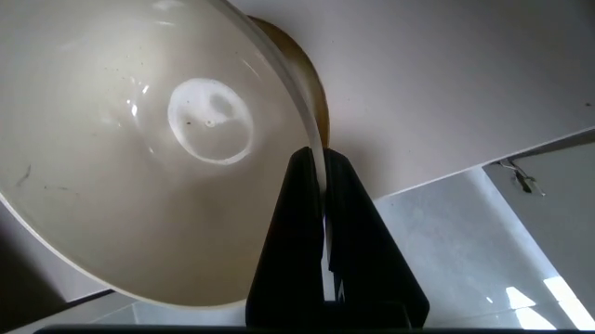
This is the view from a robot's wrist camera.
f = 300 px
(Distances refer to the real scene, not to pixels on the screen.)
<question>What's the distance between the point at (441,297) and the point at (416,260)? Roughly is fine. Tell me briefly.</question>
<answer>roughly 0.07 m</answer>
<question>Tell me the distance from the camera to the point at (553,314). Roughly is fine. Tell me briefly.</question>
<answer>Close to 0.47 m.</answer>
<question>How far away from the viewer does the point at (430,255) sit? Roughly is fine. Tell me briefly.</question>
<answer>Estimated at 0.55 m.</answer>
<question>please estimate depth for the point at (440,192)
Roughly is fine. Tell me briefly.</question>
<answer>0.56 m or so.</answer>
